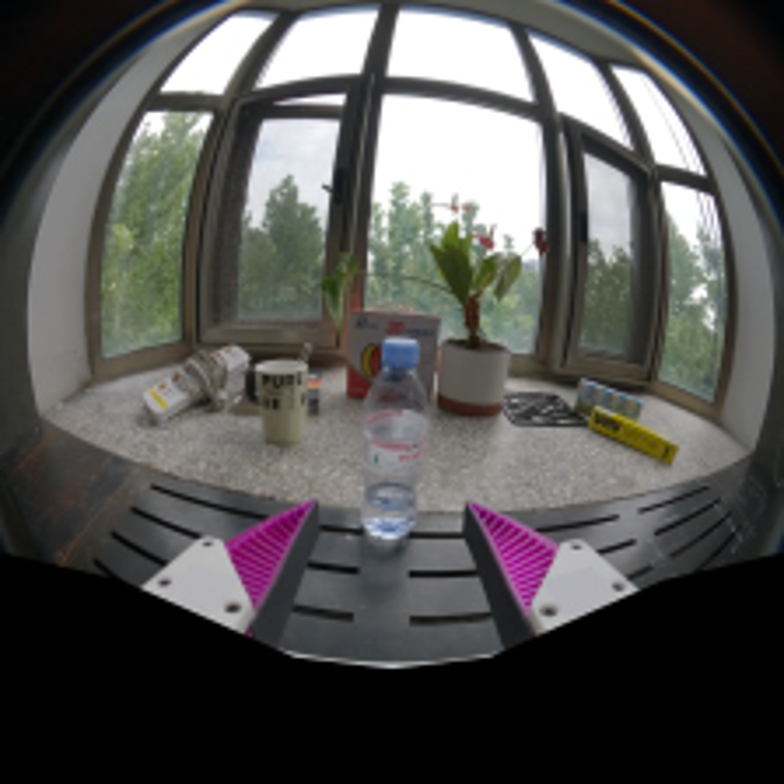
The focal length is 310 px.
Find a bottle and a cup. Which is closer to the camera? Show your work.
Bottle: pixel (397, 404), depth ≈ 26.3 cm
Cup: pixel (281, 386), depth ≈ 46.3 cm
Comparison: 26.3 < 46.3
Answer: bottle
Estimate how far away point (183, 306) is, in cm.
91.5
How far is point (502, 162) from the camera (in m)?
0.826
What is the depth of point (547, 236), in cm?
88.9
